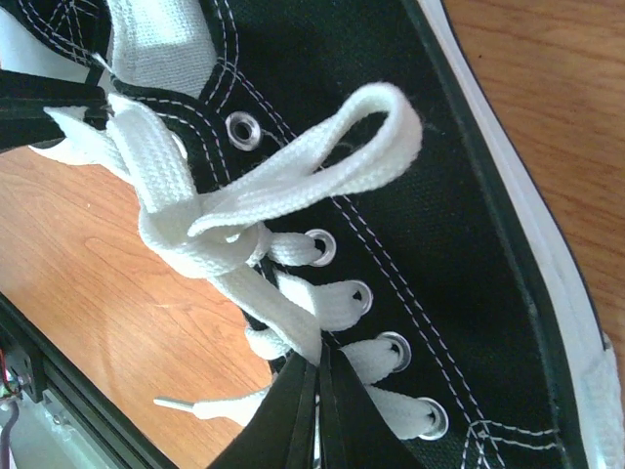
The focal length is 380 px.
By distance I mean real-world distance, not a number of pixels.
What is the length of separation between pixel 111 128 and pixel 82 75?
2.92 inches

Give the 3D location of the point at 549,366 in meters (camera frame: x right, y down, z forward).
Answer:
(0.049, 0.027, 0.078)

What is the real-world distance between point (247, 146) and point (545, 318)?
76 mm

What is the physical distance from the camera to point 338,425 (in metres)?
0.06

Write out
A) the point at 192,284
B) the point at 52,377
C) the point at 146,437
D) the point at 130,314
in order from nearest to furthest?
the point at 192,284, the point at 130,314, the point at 146,437, the point at 52,377

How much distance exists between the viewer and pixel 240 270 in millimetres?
81

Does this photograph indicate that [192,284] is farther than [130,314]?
No

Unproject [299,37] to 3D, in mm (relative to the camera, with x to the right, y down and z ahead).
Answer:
(-3, -47, 91)

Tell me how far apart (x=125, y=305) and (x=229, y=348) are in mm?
87

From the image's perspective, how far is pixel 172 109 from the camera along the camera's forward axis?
0.09m

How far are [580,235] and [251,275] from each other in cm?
7.9

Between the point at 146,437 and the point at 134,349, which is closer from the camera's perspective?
the point at 134,349

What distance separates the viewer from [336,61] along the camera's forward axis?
88 millimetres

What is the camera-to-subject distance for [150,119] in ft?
0.25

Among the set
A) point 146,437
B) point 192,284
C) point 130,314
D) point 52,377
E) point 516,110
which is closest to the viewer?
point 516,110

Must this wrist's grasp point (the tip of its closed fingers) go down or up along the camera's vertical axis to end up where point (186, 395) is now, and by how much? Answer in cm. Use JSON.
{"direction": "down", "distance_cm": 5.9}

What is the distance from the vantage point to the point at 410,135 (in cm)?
6.0

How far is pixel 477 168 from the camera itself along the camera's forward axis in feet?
0.25

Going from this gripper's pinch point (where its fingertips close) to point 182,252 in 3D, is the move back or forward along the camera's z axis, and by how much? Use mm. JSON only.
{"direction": "back", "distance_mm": 24}

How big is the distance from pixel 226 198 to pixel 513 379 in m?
0.07

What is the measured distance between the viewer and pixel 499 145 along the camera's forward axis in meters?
0.08

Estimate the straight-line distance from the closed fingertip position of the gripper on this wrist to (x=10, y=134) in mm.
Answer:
100

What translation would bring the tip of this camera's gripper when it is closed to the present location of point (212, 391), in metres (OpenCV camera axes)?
(-0.055, 0.050, 0.107)

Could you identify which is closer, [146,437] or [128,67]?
[128,67]

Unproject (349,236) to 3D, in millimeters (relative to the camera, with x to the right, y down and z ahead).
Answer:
(9, 1, 97)

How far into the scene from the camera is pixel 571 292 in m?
0.08

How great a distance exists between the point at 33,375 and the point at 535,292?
430 millimetres
